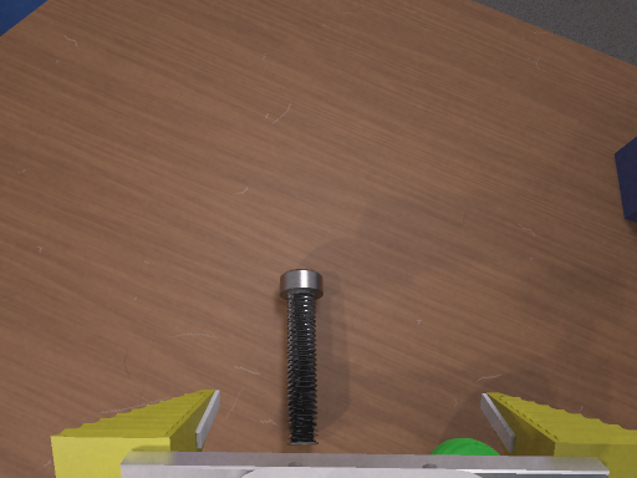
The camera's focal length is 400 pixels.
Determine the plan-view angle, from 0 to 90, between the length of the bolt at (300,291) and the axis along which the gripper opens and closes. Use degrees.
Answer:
88
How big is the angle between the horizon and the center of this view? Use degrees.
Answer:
61
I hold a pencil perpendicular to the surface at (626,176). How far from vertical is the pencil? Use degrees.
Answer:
90
